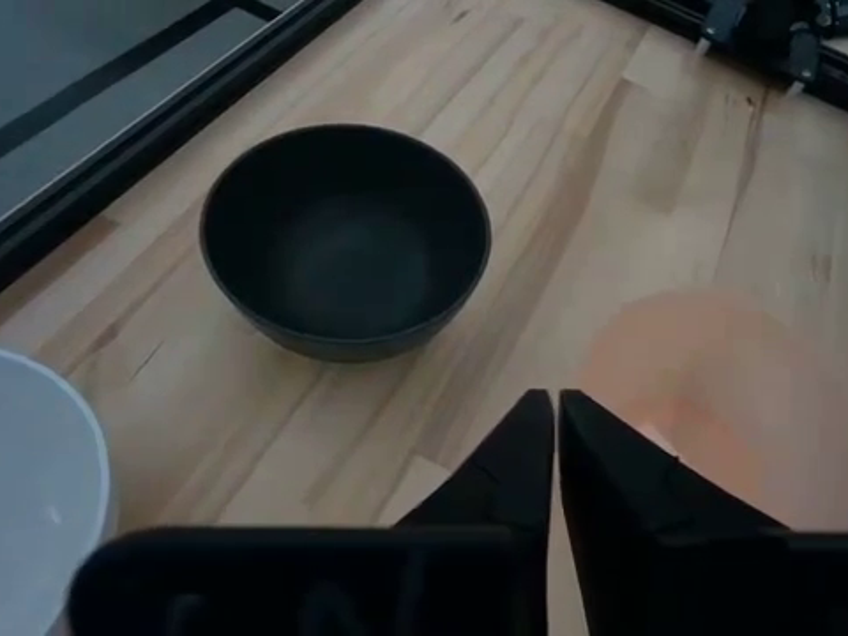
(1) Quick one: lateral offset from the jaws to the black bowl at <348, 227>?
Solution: left: 115 mm
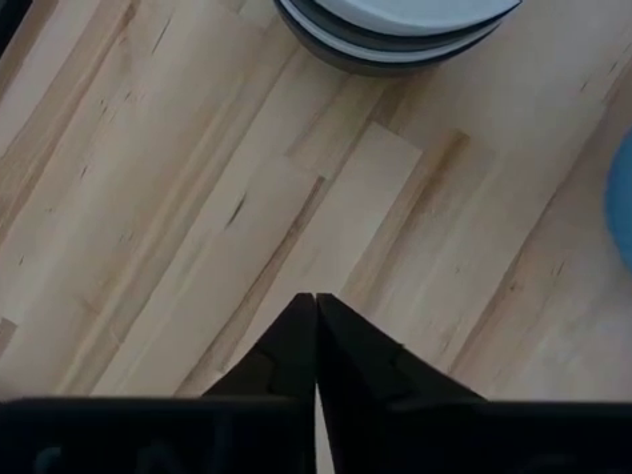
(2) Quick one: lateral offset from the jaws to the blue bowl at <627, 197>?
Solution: right: 193 mm
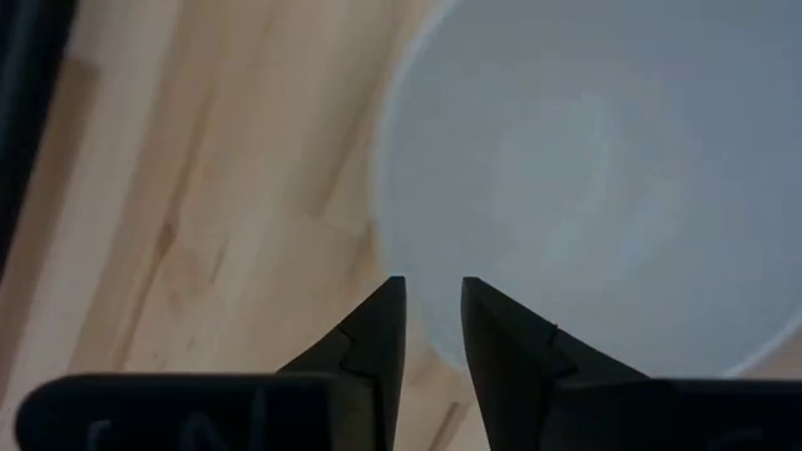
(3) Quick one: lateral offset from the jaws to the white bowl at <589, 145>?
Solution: right: 84 mm
